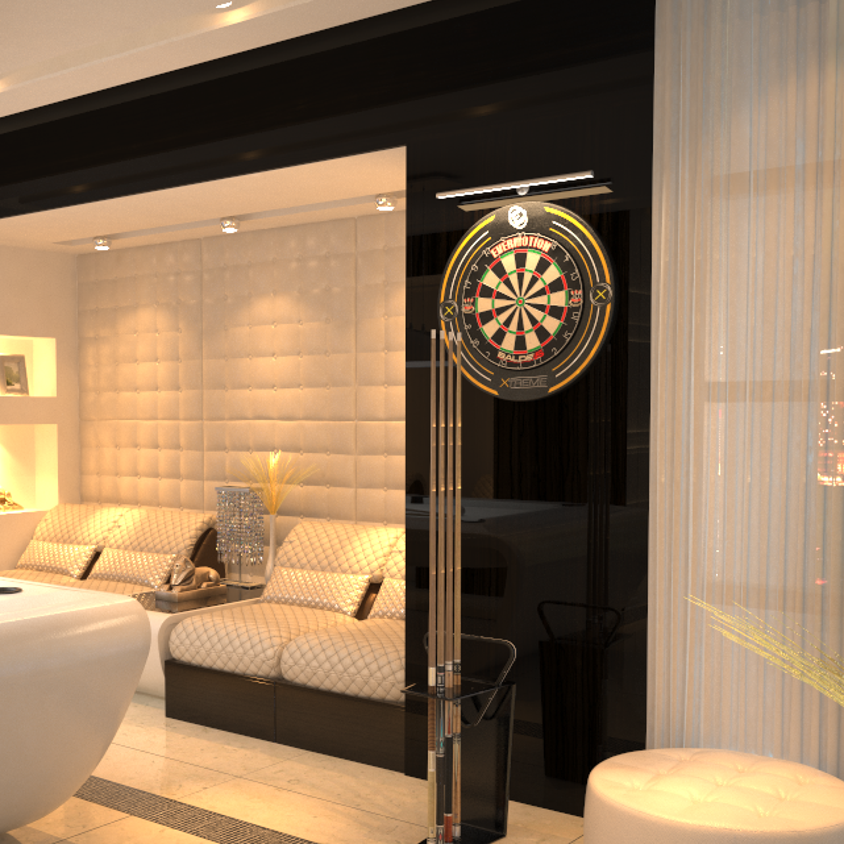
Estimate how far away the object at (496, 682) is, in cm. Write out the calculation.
Opposite edges: (425, 649), (516, 649)
Physical size ≈ 29.0 cm
Apparent size = 516 - 425 = 91 px
Focal length ≈ 1170 px
Depth = focal length * physical size / apparent size = 1170 * 29.0 / 91 = 372.9 cm
